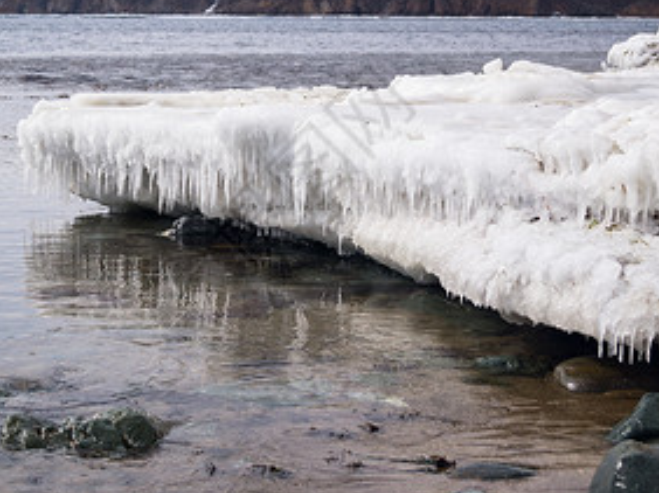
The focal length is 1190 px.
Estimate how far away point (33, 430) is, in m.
6.344
